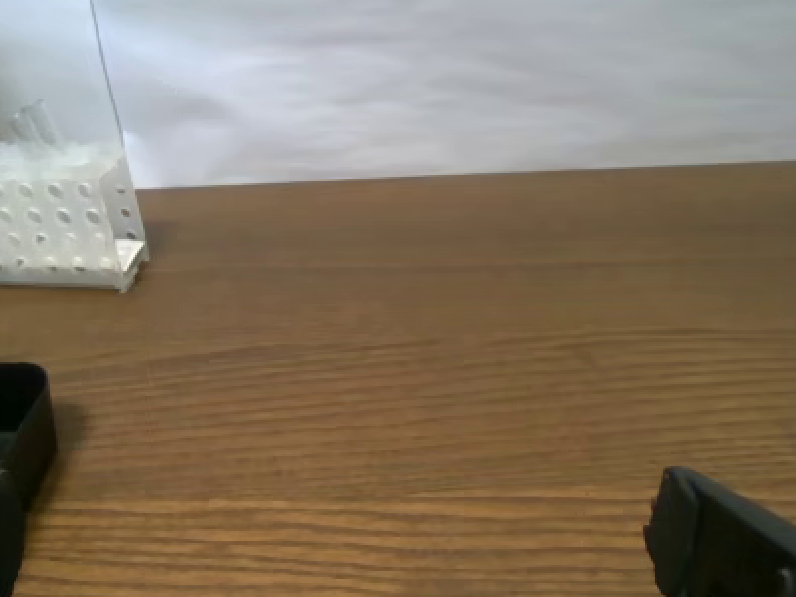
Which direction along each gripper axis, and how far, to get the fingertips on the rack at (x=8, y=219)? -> Left by 23.3 cm, then down by 8.9 cm, then forward by 34.9 cm
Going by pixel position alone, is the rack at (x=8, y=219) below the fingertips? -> No
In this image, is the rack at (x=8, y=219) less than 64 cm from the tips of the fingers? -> Yes
